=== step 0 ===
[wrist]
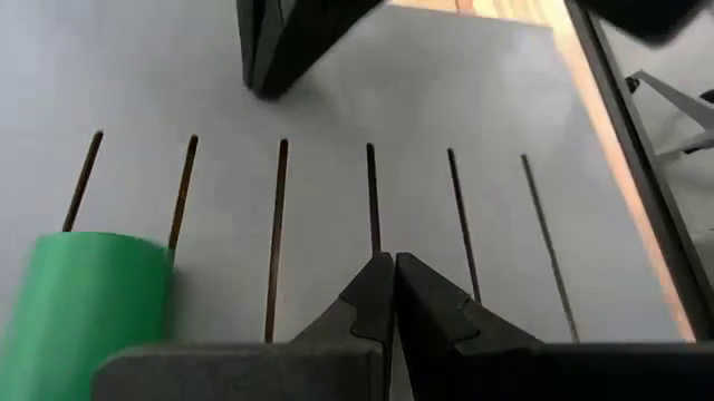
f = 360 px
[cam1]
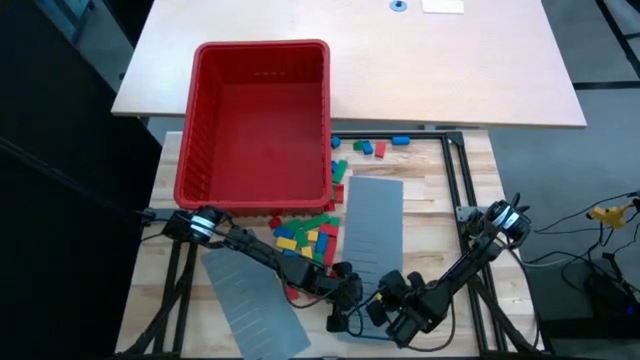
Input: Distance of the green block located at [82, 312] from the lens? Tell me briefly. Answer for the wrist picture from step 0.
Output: Roughly 8.1cm from the viewpoint.
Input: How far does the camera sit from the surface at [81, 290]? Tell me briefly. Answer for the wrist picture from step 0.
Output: 8.3cm from the camera.
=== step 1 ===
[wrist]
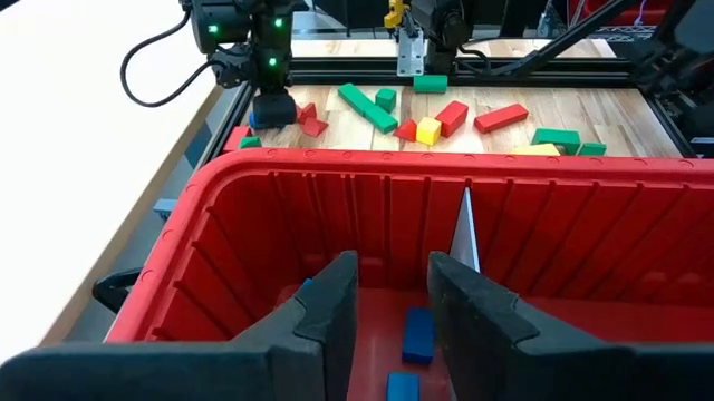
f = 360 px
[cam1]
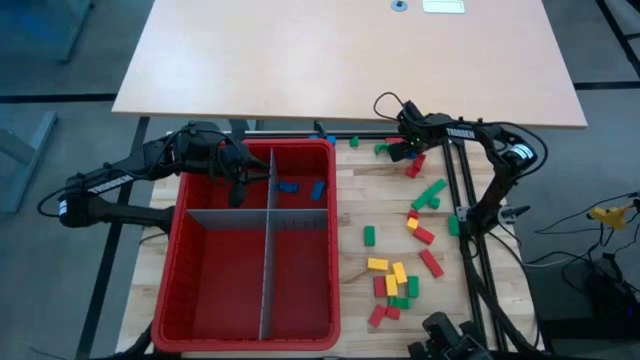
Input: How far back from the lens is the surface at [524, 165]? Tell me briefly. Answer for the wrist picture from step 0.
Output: About 15.7cm from the camera.
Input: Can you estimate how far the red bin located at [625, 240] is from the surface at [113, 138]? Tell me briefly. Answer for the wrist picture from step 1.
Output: Somewhere around 70.6cm.
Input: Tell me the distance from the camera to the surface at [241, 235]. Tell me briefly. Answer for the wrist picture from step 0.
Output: About 12.2cm.
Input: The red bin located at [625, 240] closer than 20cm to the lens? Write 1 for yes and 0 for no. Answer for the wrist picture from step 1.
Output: 0
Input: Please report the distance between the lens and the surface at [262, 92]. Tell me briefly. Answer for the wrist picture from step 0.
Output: Estimated at 13.7cm.
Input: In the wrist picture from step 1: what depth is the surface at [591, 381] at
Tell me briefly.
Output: About 4.1cm.
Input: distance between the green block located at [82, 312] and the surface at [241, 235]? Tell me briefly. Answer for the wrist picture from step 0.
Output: They're about 4.9cm apart.
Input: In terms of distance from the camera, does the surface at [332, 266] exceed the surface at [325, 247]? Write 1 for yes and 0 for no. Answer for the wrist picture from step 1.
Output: 0
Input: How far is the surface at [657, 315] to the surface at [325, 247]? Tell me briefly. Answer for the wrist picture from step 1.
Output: They're about 36.5cm apart.
